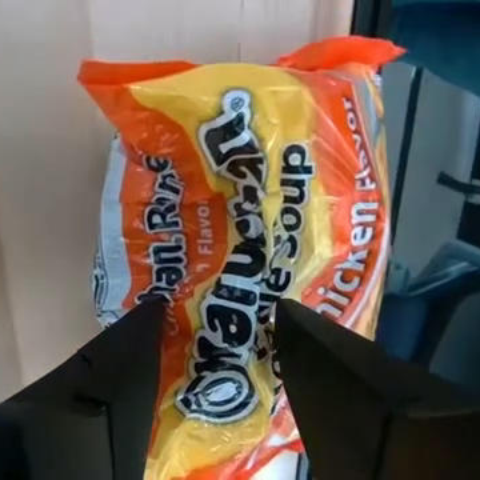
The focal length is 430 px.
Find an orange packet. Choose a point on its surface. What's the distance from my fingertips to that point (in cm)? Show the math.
Where the fingertips would meet: at (217, 320), depth: about 11.0 cm
Orange packet: at (240, 227), depth: about 9.4 cm
Ahead = object depth - fingertip depth = 9.4 - 11.0 = -1.6 cm
Right of the fingertips: about 0.4 cm
Down from the fingertips: about -2.3 cm
Distance = sqrt(ahead^2 + right^2 + down^2) = sqrt((-1.6)^2 + 0.4^2 + (-2.3)^2) = 2.8 cm
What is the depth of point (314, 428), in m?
0.082
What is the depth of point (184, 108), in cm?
9.0
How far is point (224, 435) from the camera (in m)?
0.099
